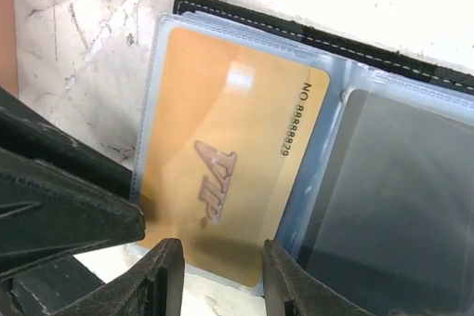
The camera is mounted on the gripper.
(1) What is the current distance between the fingertips and the gold card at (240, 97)? [centimeters] Number only.
Solution: 5.5
